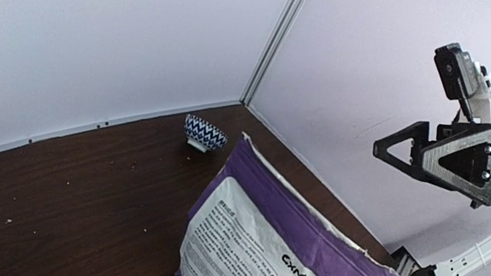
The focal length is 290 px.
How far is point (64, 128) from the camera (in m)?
0.575
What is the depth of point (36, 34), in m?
0.388
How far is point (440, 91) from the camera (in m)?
0.580
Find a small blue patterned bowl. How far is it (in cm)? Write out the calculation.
Location: (204, 137)
Edge pixels: (185, 124), (221, 147)
Size in the image = √((221 - 185)² + (147 - 124)²) = 43 px
Physical size ≈ 9.8 cm
Distance from the camera = focal length · physical size / size in the image = 290 · 9.8 / 43 = 66.1 cm
